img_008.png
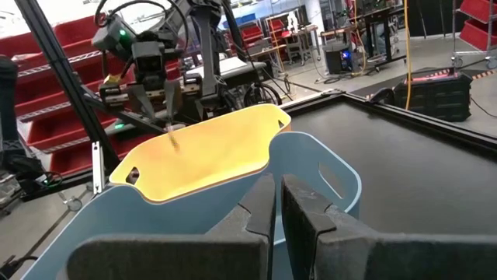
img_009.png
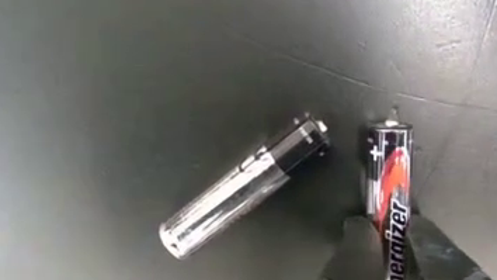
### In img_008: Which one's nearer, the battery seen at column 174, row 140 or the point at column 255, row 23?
The battery seen at column 174, row 140.

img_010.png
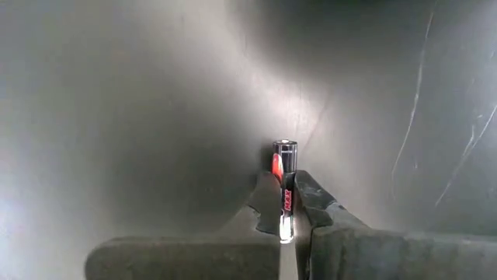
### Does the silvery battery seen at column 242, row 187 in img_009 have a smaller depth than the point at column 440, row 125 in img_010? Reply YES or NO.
YES.

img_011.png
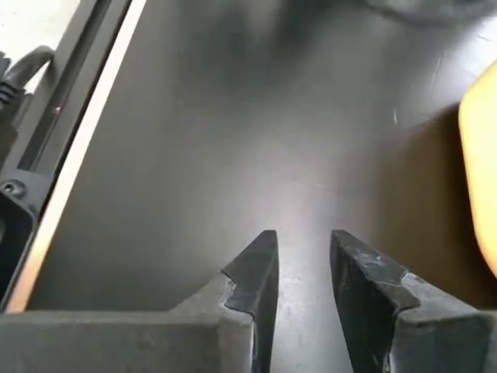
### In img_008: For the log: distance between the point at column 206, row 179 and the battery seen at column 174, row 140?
0.11 m.

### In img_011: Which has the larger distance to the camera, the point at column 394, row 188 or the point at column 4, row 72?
The point at column 394, row 188.

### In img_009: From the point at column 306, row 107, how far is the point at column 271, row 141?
0.01 m.

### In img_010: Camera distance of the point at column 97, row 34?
0.11 m.

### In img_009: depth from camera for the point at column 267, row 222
0.11 m.

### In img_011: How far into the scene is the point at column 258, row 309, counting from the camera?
0.06 m.

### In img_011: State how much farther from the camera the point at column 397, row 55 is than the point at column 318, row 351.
0.09 m.

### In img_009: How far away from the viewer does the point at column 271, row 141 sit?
0.11 m.

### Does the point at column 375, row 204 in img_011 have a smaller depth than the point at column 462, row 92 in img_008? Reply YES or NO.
YES.

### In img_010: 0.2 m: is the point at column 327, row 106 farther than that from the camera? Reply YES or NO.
NO.

